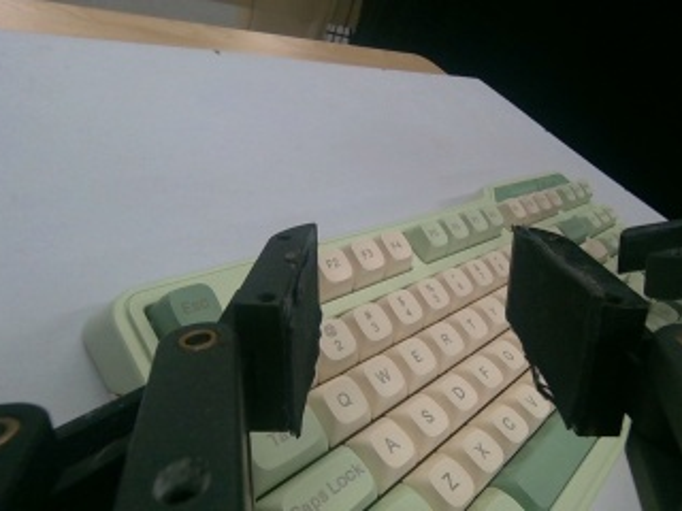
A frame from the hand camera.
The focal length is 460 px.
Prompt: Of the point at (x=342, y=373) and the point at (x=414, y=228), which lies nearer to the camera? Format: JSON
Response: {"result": "point at (x=342, y=373)"}

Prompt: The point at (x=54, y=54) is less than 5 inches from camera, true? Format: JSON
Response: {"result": false}

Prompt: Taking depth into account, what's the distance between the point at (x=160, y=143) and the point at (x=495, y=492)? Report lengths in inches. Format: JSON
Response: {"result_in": 9.1}

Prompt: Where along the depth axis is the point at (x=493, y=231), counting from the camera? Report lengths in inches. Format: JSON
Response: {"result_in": 10.1}

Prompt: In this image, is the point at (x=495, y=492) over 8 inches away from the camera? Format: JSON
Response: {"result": false}

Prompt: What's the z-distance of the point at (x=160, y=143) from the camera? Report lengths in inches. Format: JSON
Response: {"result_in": 10.2}

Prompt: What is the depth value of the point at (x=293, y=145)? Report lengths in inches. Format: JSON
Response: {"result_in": 12.2}

